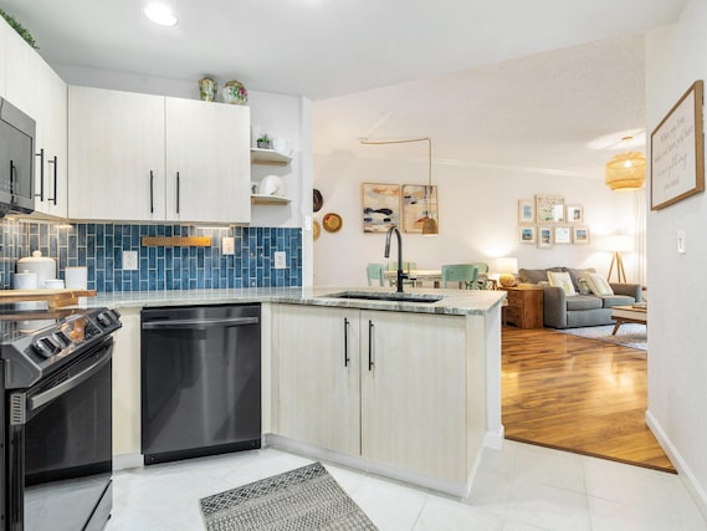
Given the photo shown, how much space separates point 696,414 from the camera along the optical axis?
5.76 ft

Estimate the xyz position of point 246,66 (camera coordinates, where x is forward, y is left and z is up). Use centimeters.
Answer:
(261, 66, 123)

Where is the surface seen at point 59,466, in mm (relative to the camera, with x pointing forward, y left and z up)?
(1309, 900, -617)

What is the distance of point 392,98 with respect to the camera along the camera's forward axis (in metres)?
4.08

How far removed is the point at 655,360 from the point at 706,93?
1479 millimetres

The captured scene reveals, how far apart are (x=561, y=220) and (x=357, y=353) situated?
260 inches

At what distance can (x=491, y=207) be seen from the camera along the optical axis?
22.9 feet

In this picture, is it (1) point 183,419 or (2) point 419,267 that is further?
(2) point 419,267

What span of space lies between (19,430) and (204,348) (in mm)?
1058

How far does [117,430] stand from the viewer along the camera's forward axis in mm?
2059

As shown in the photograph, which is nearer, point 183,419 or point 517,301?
point 183,419

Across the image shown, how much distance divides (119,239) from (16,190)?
36.4 inches

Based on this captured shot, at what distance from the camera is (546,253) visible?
287 inches

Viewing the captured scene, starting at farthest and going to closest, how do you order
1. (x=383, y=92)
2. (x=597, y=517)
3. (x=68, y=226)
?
(x=383, y=92) → (x=68, y=226) → (x=597, y=517)

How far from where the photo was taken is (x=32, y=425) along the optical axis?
3.85 ft

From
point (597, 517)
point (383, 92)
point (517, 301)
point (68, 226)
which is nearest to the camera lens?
point (597, 517)

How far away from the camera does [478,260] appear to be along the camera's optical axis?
690 cm

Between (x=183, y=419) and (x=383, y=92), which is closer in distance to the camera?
(x=183, y=419)

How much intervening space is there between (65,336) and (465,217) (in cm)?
628

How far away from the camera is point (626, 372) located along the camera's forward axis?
3.61m

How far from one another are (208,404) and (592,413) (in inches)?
94.0

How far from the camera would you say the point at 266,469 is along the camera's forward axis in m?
2.11

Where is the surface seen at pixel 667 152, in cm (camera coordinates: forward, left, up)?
(206, -160, 57)
